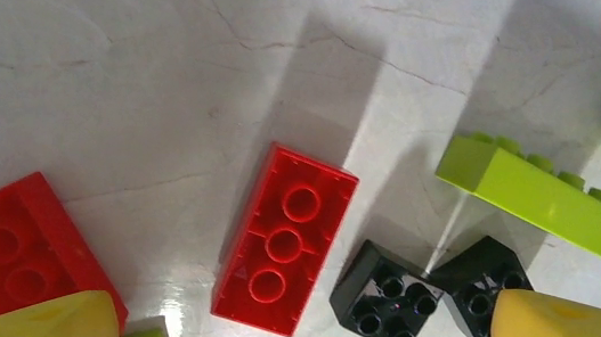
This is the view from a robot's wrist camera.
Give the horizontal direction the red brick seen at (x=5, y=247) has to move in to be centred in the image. right
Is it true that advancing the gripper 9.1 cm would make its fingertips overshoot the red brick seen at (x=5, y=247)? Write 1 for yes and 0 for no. 1
